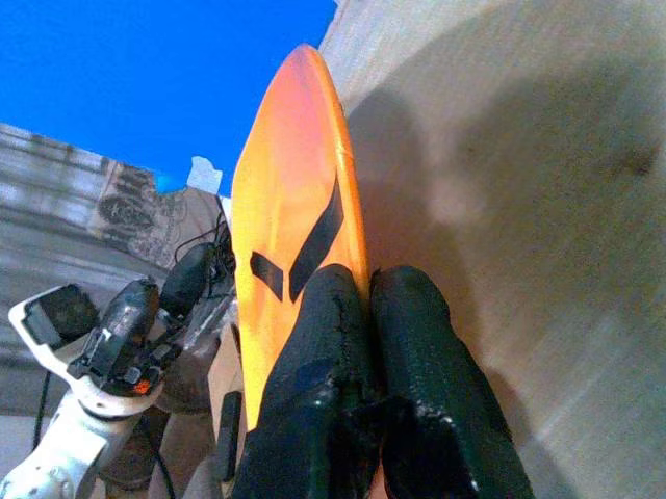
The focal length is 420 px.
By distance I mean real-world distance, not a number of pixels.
1. Find the distance between pixel x=538, y=212 and pixel x=553, y=198.
0.6 centimetres
2. Need to know the nearer one: pixel x=37, y=38 or pixel x=553, y=198.
(a) pixel x=553, y=198 (b) pixel x=37, y=38
a
3. Looking at this photo, what's the depth of pixel x=396, y=283?
(a) 5.5 centimetres (b) 3.7 centimetres (c) 8.2 centimetres (d) 2.4 centimetres
c
4. Depth to pixel x=377, y=121, please.
(a) 37.4 centimetres (b) 24.0 centimetres (c) 15.5 centimetres
b
5. Estimate how far pixel x=396, y=283 lies from pixel x=37, y=38 in the physical scene.
(a) 78.4 centimetres (b) 38.0 centimetres (c) 161.9 centimetres (d) 18.4 centimetres
b
6. Please tell me the depth of pixel x=455, y=360 as seen from the camera.
(a) 6.5 centimetres (b) 3.5 centimetres
a
